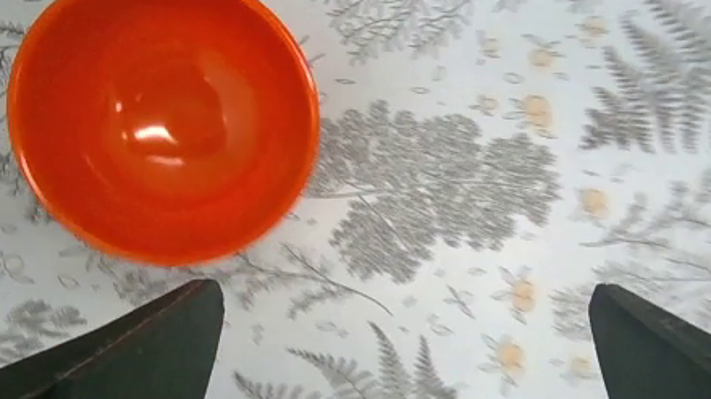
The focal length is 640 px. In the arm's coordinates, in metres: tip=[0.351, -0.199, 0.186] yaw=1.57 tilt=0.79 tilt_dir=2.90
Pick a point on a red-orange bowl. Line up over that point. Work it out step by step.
Red-orange bowl: at (162, 105)
Where the gripper would land: (329, 218)
Error right in the image ~ -0.072 m
Error up in the image ~ 0.052 m
Image right, in the arm's axes = (cos(yaw), sin(yaw)) = (cos(1.57), sin(1.57)) = (0.001, 1.000)
Image up, in the arm's axes = (-sin(yaw), cos(yaw)) = (-1.000, 0.001)
Move = error right * image right + error up * image up = -0.072 * (0.001, 1.000) + 0.052 * (-1.000, 0.001) = (-0.052, -0.072) m
Target = tip + move = (0.351, -0.199) + (-0.052, -0.072) = (0.299, -0.271) m
Length of the move = sqrt((-0.052)**2 + (-0.072)**2) = 0.089 m
Already lined up (within 0.02 m)? 0.089 >= 0.02, so no
